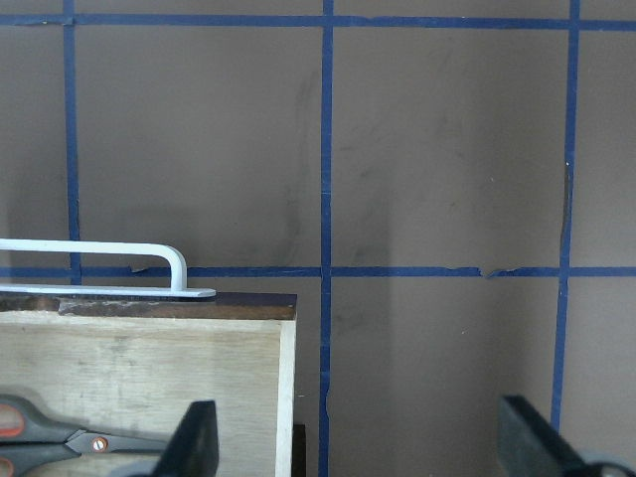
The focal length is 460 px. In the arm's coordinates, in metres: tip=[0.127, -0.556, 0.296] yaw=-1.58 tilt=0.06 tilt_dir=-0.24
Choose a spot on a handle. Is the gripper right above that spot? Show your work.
Handle: at (180, 288)
Where the gripper would land: (329, 287)
Gap right in the image ≈ -0.103 m
Gap up in the image ≈ 0.023 m
Image right, in the arm's axes = (cos(yaw), sin(yaw)) = (cos(-1.58), sin(-1.58)) = (-0.009, -1.000)
Image up, in the arm's axes = (-sin(yaw), cos(yaw)) = (1.000, -0.009)
Move = gap right · image right + gap up · image up = -0.103 · (-0.009, -1.000) + 0.023 · (1.000, -0.009) = (0.024, 0.103) m
Target = tip + move = (0.127, -0.556) + (0.024, 0.103) = (0.151, -0.453) m
Length of the move = √(0.024² + 0.103²) = 0.106 m
Lined up (within 0.02 m)? 0.106 ≥ 0.02, so no
